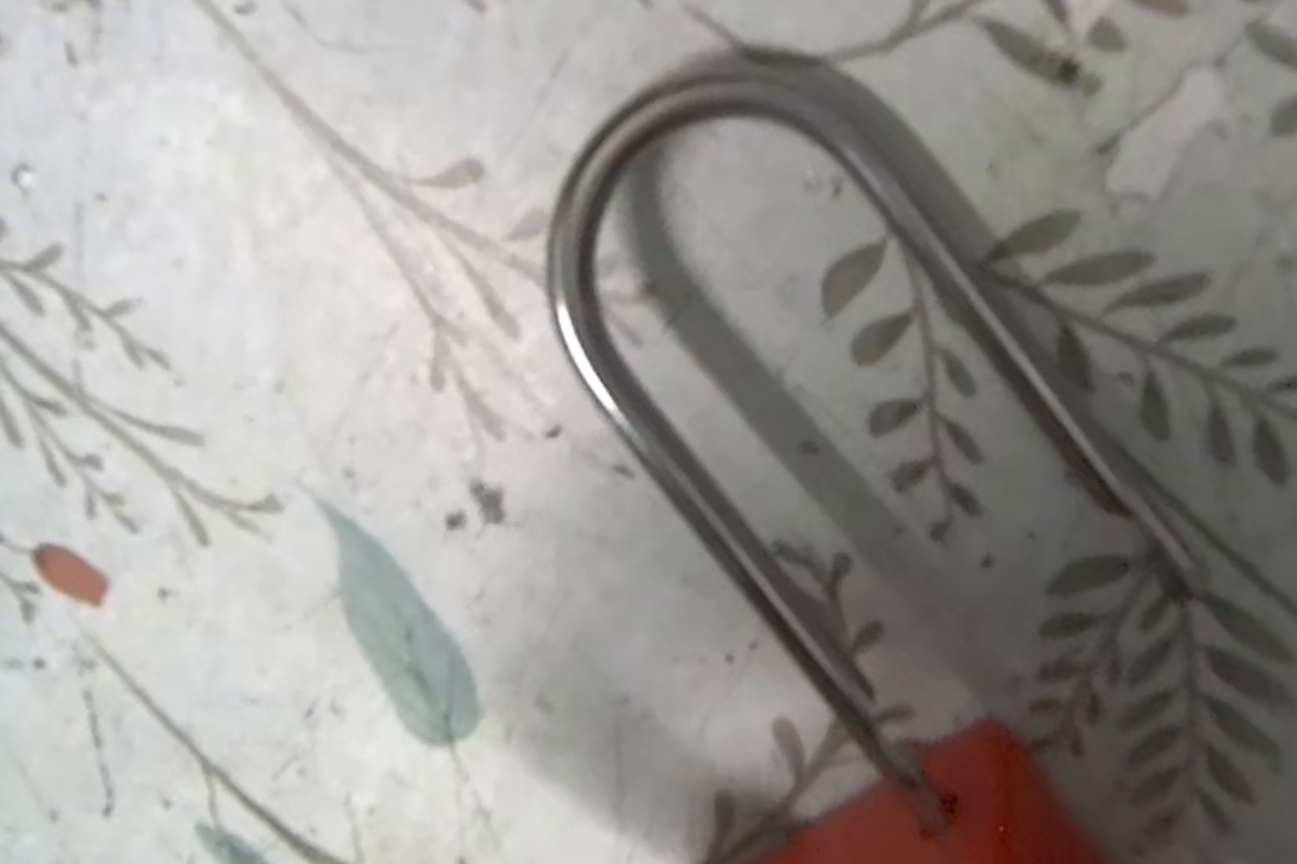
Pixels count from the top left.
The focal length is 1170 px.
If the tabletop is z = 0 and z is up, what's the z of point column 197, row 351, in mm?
0
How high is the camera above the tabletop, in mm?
91
